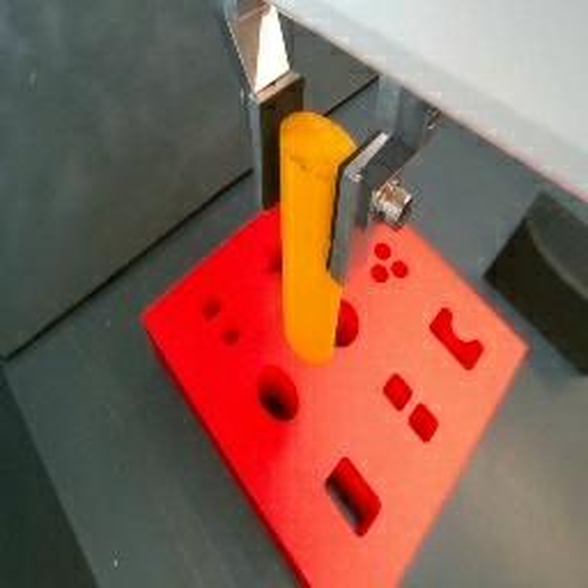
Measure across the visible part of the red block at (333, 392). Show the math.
Actual size ≈ 23.0 cm
Opposite edges: (237, 476), (462, 283)
Size in the image = sqrt((462 - 237)^2 + (476 - 283)^2) = 296 px
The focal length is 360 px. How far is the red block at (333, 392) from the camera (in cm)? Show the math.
Distance from the camera = focal length * actual size / size in the image = 360 * 23.0 / 296 = 28.0 cm
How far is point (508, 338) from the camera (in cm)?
30.6
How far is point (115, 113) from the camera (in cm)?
33.2
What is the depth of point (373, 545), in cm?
23.3
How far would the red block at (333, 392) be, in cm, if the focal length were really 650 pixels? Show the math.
Distance from the camera = focal length * actual size / size in the image = 650 * 23.0 / 296 = 50.5 cm
